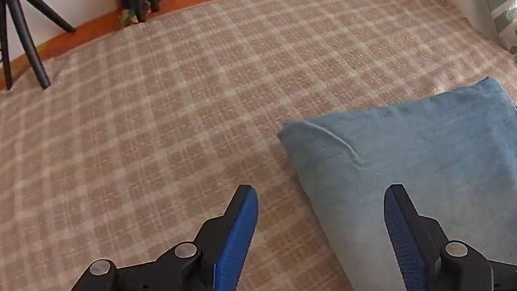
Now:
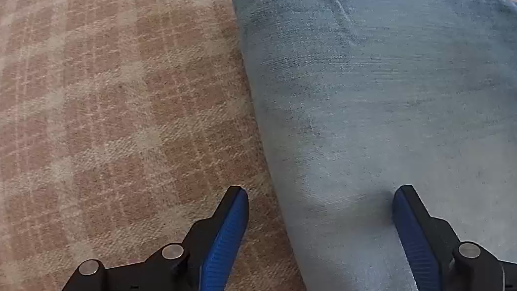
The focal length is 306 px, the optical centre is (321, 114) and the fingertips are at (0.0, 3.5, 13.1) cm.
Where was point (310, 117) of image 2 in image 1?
[346, 214]
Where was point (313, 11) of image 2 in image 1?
[336, 156]
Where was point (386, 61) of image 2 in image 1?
[383, 171]
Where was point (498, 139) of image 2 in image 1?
[466, 195]
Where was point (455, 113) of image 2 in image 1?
[433, 188]
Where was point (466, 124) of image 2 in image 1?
[441, 192]
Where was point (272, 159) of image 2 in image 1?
[329, 240]
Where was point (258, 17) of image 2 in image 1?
[307, 165]
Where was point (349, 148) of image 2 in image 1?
[370, 224]
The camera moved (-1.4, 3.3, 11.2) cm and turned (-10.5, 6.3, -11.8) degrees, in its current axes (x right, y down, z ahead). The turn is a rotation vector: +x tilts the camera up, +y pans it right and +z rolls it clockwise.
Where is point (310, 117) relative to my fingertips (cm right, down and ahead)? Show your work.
Match in image 1: (346, 214)
Lens distortion: too large to triangulate
Depth by eye ≈ 11.5 cm
Right of the camera = (x − centre x) × depth / focal length = (310 − 321) × 11.5 / 306 = -0.4 cm
Down from the camera = (y − centre y) × depth / focal length = (117 − 114) × 11.5 / 306 = 0.1 cm
Offset = (right, down, depth) − fingertips = (-0.4, 0.1, 11.5) − (0.0, 3.5, 13.1) = (-0.4, -3.4, -1.6) cm
Between the fingers? no
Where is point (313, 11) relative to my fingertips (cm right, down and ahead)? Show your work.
Match in image 1: (336, 156)
Lens distortion: small
Without the rotation = (336, 156) rotated by (10.5, -6.3, 11.8) degrees = (299, 99)
Shift in y = 99 − 11 = 88 px
Pixels from centre = 99 − 114 = -15 px
Depth = (focal length × move down − pixels from centre × move ahead) / shift = (306 × 3.3 − (-15) × 11.2) / 88 = (1009.8 − (-168)) / 88 = 1177.8 / 88 = 13.4 cm
Right of the camera ≈ -0.4 cm
Down from the camera ≈ -4.7 cm
Offset = (right, down, depth) − fingertips = (-0.4, -4.7, 13.4) − (0.0, 3.5, 13.1) = (-0.4, -8.2, 0.3) cm
Between the fingers? no
